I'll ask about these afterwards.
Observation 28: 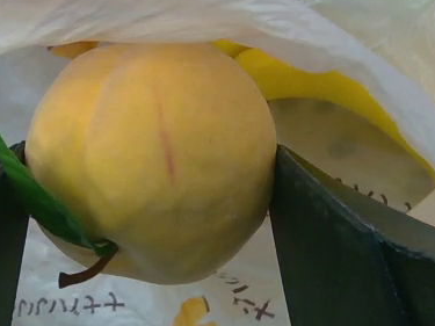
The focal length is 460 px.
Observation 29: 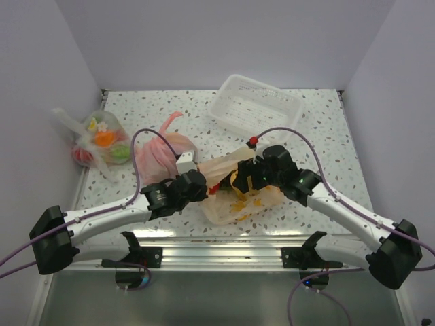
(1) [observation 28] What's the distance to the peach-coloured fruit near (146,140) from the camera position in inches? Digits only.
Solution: 4.3
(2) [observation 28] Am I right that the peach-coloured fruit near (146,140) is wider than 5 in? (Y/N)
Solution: N
